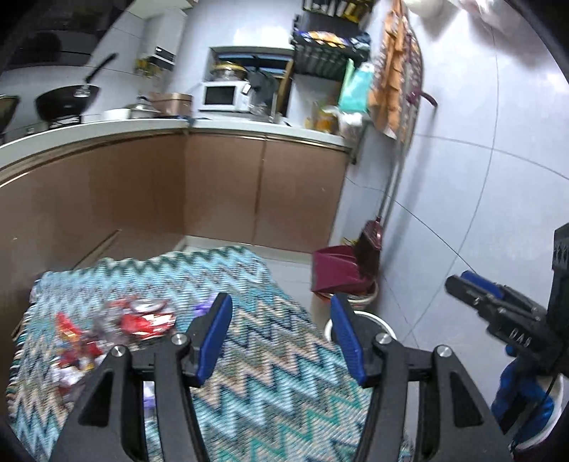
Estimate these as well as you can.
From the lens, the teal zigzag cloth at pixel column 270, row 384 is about 26cm away.
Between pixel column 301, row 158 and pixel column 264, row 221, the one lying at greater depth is pixel column 264, row 221.
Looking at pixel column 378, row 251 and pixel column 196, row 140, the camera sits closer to pixel column 378, row 251.
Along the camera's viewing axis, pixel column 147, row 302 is 33cm out.
